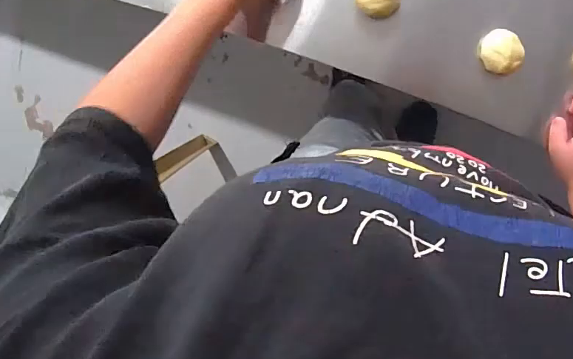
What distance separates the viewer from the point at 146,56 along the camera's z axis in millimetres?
375

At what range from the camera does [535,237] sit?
195 mm

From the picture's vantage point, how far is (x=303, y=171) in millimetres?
206

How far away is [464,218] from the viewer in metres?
0.206

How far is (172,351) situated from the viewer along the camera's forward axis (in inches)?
5.73

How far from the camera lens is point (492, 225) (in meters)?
0.204

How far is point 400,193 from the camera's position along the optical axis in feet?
0.669

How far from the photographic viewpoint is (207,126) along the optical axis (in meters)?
1.403

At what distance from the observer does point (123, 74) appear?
37.0 centimetres
